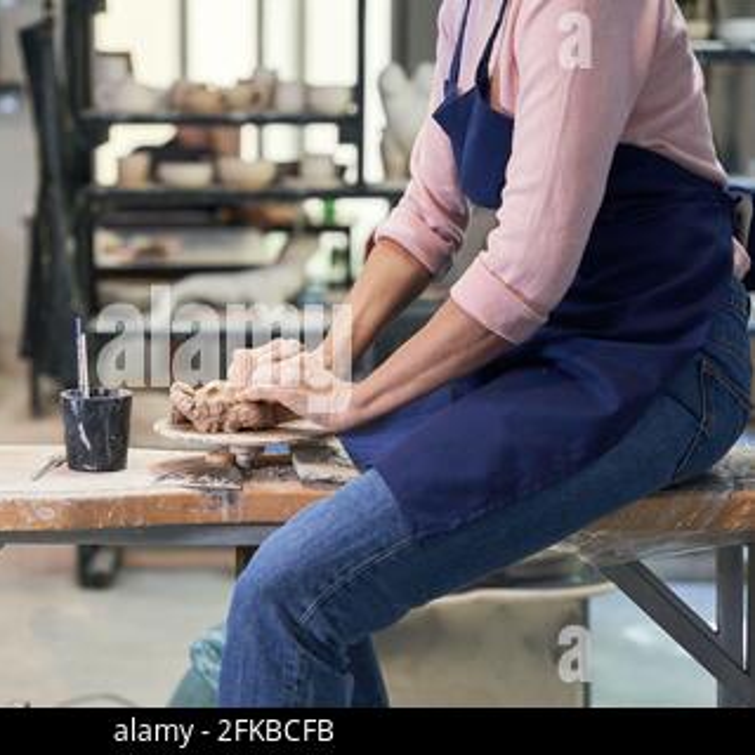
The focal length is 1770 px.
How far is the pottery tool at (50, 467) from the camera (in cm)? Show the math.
Edge pixels: (31, 478), (65, 457)
True size across the line of sight ≈ 5.1 cm
Size in the image = sqrt((65 - 31)^2 + (478 - 457)^2) = 40 px
Depth = focal length * true size / size in the image = 1770 * 5.1 / 40 = 225.7 cm
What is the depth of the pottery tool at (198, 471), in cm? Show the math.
Edge pixels: (155, 472), (241, 472)
True size across the line of sight ≈ 10.7 cm
Size in the image = 241 - 155 = 86 px
Depth = focal length * true size / size in the image = 1770 * 10.7 / 86 = 220.2 cm
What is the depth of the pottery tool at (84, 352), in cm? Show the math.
Edge pixels: (79, 316), (85, 398)
True size across the line of sight ≈ 10.3 cm
Size in the image = sqrt((85 - 79)^2 + (398 - 316)^2) = 82 px
Depth = focal length * true size / size in the image = 1770 * 10.3 / 82 = 222.3 cm
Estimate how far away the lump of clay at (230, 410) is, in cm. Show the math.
Edge pixels: (170, 412), (277, 408)
True size across the line of sight ≈ 12.9 cm
Size in the image = sqrt((277 - 170)^2 + (412 - 408)^2) = 107 px
Depth = focal length * true size / size in the image = 1770 * 12.9 / 107 = 213.4 cm
